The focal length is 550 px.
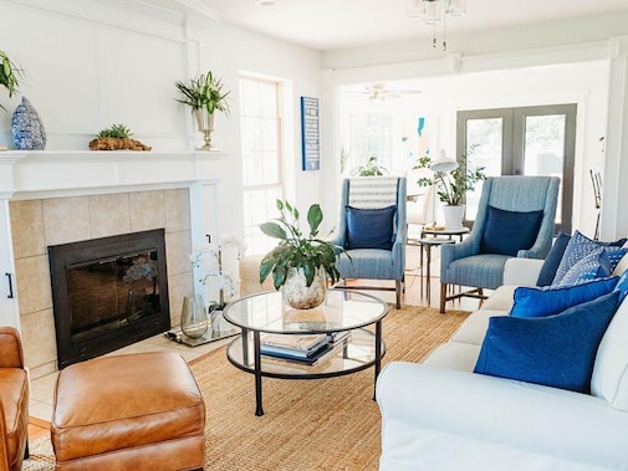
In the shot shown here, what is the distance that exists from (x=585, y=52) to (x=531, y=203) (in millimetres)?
1680

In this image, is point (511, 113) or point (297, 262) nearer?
point (297, 262)

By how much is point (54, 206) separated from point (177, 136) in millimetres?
1171

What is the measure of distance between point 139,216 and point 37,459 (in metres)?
1.95

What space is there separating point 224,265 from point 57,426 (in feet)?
9.81

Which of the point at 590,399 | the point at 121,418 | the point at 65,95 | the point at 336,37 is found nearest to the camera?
the point at 590,399

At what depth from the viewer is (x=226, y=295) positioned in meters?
3.88

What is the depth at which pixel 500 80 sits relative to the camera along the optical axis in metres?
8.11

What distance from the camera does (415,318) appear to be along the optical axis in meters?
4.33

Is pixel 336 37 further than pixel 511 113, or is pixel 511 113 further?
pixel 511 113

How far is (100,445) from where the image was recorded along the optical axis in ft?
6.02

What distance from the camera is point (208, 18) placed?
4274 mm

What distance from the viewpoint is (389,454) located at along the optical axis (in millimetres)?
1679

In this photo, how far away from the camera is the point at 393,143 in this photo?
9.26 meters

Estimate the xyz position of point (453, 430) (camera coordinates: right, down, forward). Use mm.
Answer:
(398, 558, 1566)

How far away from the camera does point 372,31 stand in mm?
5334

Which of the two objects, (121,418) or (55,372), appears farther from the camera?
(55,372)

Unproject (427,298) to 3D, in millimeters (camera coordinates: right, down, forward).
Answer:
(1006, 564, 4895)

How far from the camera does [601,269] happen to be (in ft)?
6.70

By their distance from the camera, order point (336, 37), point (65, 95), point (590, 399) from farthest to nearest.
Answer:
point (336, 37) → point (65, 95) → point (590, 399)

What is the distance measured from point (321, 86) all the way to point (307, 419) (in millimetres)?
4415

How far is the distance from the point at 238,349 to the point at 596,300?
1911 mm

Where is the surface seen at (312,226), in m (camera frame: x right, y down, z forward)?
(-0.01, -0.04, 2.87)
